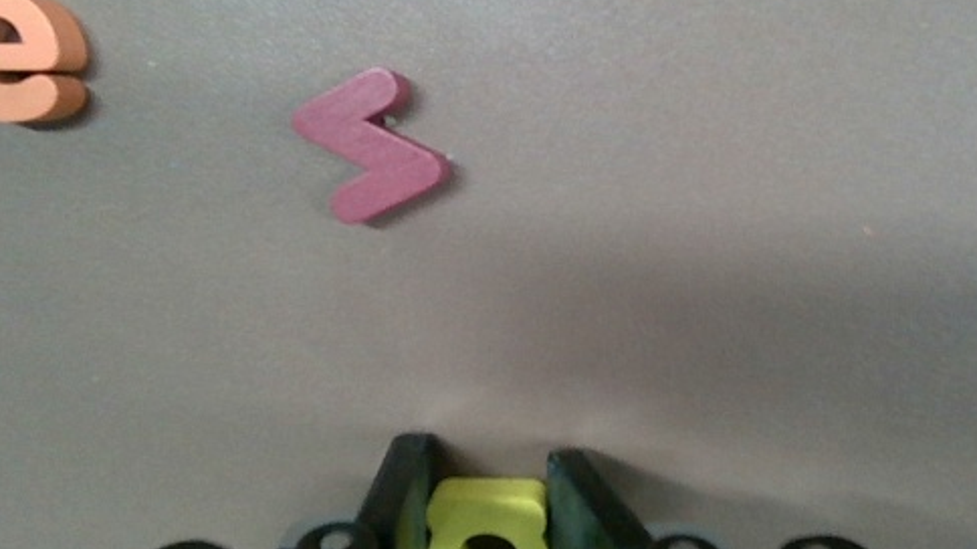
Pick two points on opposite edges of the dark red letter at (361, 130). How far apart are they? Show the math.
Physical span ≈ 2.5 cm
Edge pixels: (338, 86), (402, 207)
Span in pixels = √((402 - 338)² + (207 - 86)²) = 137 px
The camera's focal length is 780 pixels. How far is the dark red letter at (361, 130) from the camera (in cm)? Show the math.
Depth = focal length × physical span / span in pixels = 780 × 2.5 / 137 = 14.2 cm
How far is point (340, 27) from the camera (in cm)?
15.0
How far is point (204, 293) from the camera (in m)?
0.159
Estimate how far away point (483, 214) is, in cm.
15.1
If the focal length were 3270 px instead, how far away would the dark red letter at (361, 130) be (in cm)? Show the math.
Depth = focal length × physical span / span in pixels = 3270 × 2.5 / 137 = 59.7 cm
